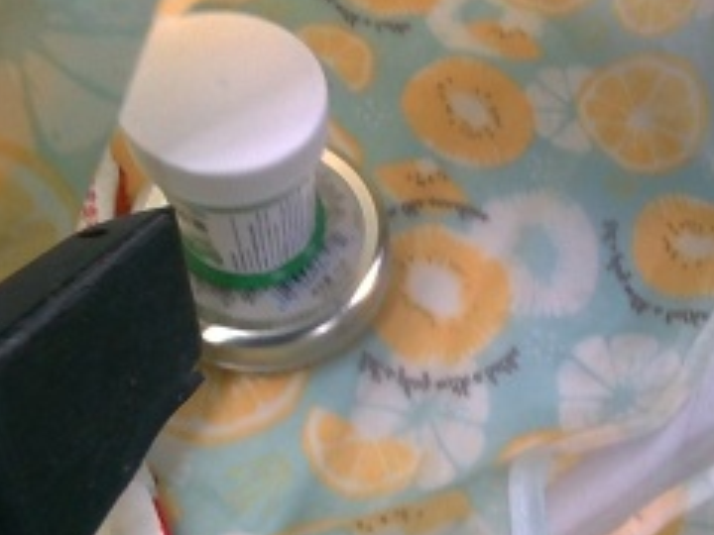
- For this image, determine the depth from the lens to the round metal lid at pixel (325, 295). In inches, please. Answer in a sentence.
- The picture puts the round metal lid at pixel (325, 295) at a depth of 6.9 inches.
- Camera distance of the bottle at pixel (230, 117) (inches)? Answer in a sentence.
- The bottle at pixel (230, 117) lies at roughly 5.2 inches from the camera.
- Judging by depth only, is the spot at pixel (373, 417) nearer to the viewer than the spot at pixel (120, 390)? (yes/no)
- No.
